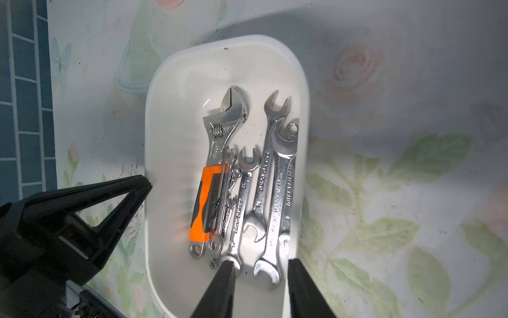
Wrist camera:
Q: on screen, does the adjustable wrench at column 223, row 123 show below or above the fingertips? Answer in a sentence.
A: In the image, the adjustable wrench at column 223, row 123 is above the fingertips.
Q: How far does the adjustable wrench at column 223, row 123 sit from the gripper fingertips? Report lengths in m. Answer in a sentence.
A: The distance separating the adjustable wrench at column 223, row 123 from the fingertips is 0.156 metres.
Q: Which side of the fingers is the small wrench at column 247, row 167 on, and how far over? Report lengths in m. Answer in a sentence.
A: The horizontal offset in the image from the tool tip to the small wrench at column 247, row 167 is 0.009 metres left.
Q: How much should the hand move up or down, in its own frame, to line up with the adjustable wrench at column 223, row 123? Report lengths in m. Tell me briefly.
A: You'd move 0.032 metres up.
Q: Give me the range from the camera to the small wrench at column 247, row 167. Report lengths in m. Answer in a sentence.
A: Measured from the camera, the small wrench at column 247, row 167 is 0.201 metres away.
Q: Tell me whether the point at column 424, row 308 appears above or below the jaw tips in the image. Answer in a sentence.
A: The point at column 424, row 308 appears below the jaw tips in the image.
